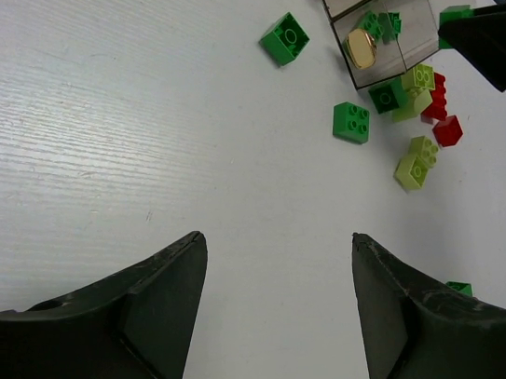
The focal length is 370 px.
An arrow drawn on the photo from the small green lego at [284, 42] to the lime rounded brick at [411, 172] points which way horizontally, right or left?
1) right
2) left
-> 1) right
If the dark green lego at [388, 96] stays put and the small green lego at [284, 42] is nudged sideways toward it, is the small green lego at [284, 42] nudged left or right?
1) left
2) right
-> 2) right
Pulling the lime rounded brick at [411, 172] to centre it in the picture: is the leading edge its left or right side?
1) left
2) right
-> 1) left
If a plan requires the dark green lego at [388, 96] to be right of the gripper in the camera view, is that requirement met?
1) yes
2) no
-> 1) yes
